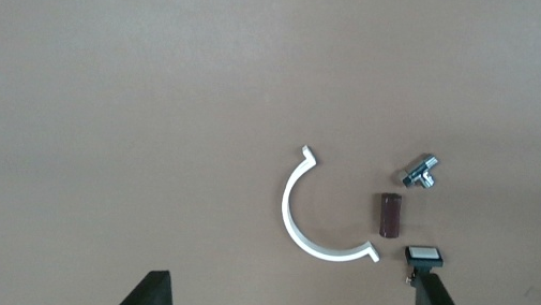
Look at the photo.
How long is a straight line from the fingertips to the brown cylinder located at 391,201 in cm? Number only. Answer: 44.8
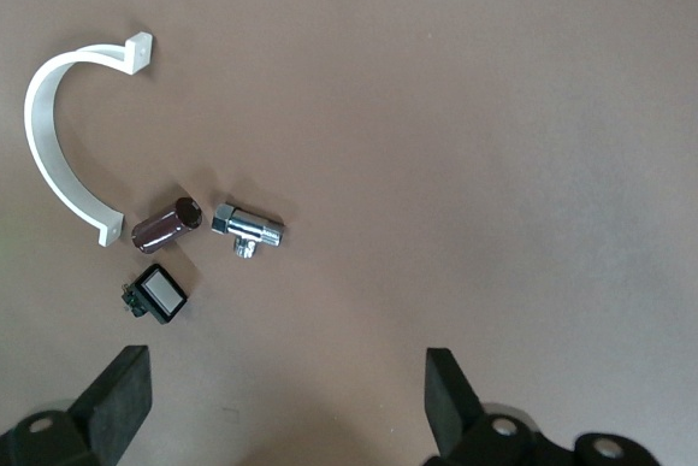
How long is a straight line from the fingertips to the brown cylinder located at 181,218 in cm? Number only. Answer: 25.1
